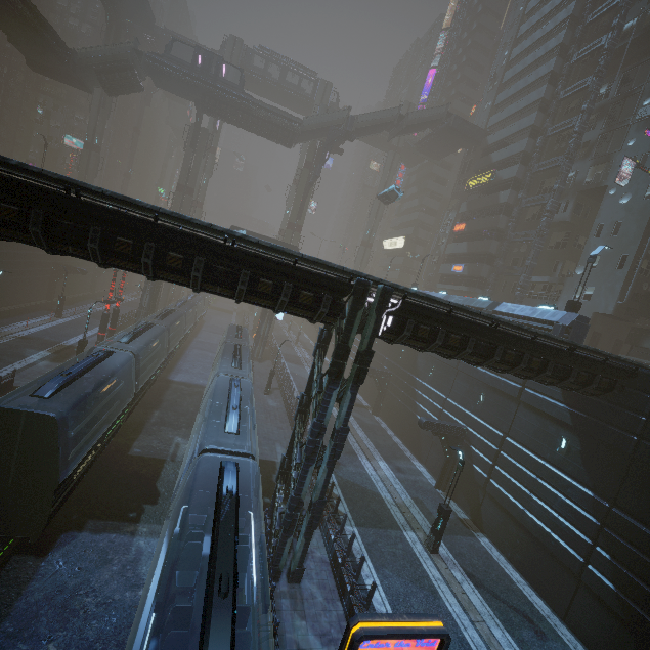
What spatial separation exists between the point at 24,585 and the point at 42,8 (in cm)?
9161

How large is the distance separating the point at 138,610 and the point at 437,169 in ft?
231

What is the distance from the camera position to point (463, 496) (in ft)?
72.0

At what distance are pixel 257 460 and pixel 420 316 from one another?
47.5 ft

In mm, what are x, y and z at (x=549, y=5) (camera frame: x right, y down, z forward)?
(27439, -39076, 40213)

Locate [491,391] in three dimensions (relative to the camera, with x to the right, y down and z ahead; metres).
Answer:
(11.16, 4.46, 21.92)

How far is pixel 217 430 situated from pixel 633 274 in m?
34.5

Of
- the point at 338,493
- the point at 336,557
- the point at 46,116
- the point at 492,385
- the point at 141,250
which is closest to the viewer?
the point at 141,250

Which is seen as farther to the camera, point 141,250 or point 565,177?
point 565,177

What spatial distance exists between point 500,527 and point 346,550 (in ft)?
33.3

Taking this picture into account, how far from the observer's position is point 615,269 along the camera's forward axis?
2831cm

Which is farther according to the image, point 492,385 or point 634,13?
point 634,13

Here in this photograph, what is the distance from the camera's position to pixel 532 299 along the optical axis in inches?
1394

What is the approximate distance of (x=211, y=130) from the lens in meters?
53.3

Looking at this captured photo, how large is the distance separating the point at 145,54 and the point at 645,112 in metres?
49.4

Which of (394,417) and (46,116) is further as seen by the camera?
(46,116)

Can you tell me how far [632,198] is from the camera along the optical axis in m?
28.5

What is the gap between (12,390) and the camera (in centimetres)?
1993

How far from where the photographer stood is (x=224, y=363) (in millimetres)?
24045

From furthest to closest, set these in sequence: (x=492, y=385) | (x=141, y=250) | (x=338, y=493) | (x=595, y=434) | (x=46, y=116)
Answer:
(x=46, y=116)
(x=492, y=385)
(x=338, y=493)
(x=595, y=434)
(x=141, y=250)

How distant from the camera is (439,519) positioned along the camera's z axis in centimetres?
1710

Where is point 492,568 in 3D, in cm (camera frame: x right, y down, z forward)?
(871, 1265, 1699)

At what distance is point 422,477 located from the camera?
2443 centimetres
